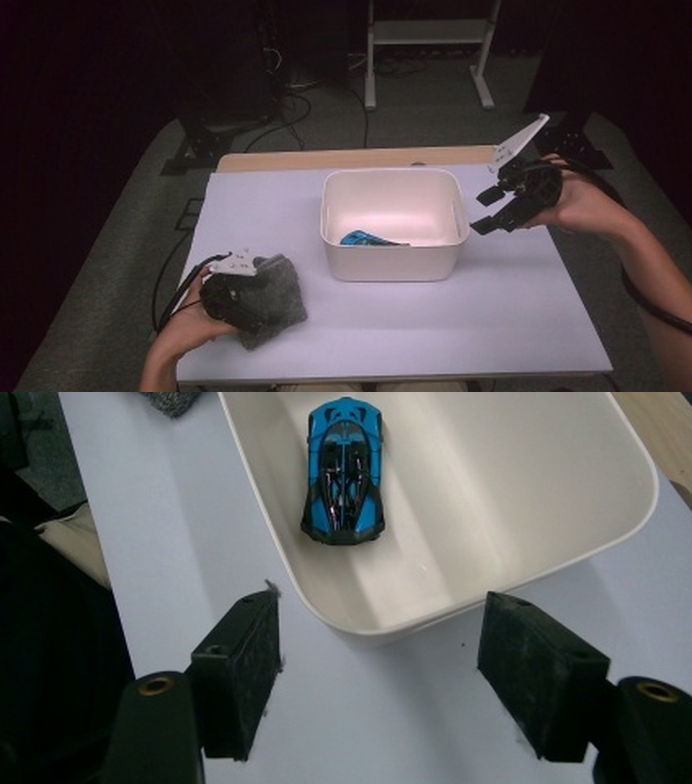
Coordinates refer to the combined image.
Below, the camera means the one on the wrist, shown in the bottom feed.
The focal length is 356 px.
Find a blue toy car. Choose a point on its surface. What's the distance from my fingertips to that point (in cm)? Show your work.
Where the fingertips would meet: pixel (373, 608), depth ≈ 11.2 cm
Blue toy car: pixel (345, 469), depth ≈ 29.2 cm
Forward = object depth - fingertip depth = 29.2 - 11.2 = 18.0 cm
Right of the fingertips ≈ -0.9 cm
Down from the fingertips ≈ -10.4 cm
Total distance = √(forward² + right² + down²) = √(18.0² + (-0.9)² + (-10.4)²) = 20.8 cm
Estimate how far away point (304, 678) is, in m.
0.292
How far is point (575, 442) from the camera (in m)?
0.223
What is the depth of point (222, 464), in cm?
34.2
